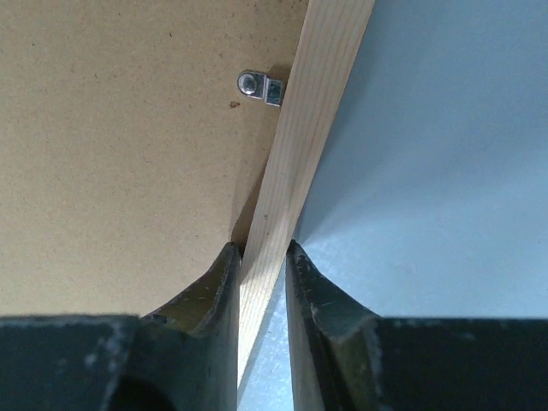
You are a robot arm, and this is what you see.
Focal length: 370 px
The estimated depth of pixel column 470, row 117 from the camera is 0.111 m.
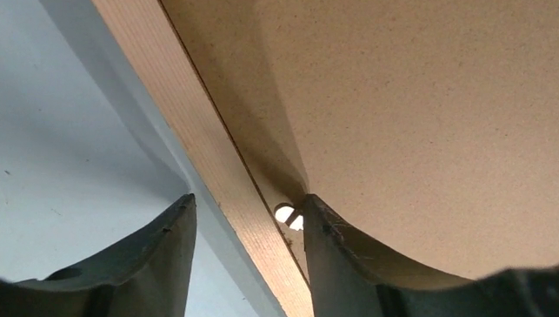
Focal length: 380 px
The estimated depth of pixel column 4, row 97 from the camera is 0.112 m.
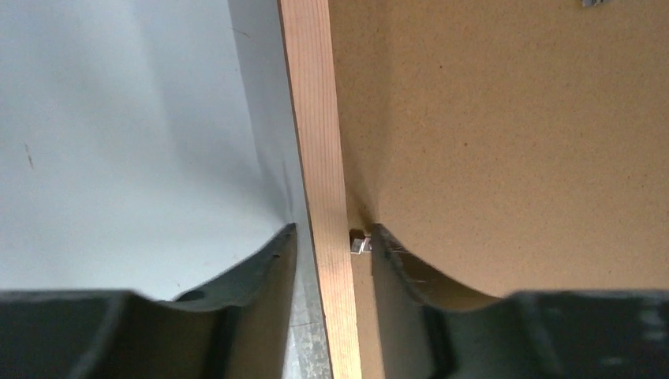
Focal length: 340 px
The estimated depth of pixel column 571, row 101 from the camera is 0.152 m.
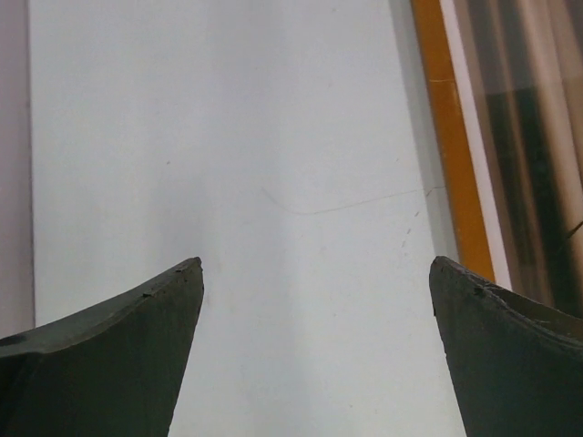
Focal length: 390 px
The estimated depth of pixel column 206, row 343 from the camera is 0.339 m.
